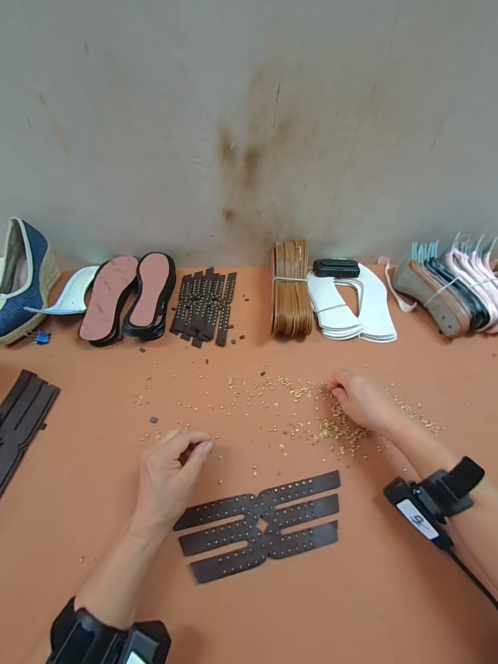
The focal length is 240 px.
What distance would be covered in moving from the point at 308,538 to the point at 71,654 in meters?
0.234

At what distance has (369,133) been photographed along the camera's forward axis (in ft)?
1.461

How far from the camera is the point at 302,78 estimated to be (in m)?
0.385

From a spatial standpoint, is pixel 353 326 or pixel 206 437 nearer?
pixel 206 437

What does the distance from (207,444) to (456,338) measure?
0.525 meters

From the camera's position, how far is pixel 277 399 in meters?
0.409

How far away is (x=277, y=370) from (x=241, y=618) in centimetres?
30.3

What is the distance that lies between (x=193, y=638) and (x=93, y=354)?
1.306ft

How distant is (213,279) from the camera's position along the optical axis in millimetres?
578

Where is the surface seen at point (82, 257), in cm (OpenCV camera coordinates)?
(-38.3, -17.3, 56.4)

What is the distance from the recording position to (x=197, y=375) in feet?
1.406

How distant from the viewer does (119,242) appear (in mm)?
553

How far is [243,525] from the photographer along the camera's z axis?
0.963ft

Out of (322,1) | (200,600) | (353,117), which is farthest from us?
(353,117)

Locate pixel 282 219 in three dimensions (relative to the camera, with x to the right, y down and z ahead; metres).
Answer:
(0.076, -0.253, 0.549)

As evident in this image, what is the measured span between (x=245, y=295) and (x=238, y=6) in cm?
42.4

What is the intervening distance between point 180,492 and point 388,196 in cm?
65.7

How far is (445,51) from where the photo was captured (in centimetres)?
37.5

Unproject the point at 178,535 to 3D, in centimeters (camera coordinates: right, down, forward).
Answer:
(-8.4, 24.1, 28.9)

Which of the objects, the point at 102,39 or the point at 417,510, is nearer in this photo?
the point at 417,510

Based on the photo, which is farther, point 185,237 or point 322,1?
point 185,237

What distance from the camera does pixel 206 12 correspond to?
0.332 meters

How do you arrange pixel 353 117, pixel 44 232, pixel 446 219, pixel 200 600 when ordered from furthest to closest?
pixel 446 219 > pixel 44 232 > pixel 353 117 > pixel 200 600
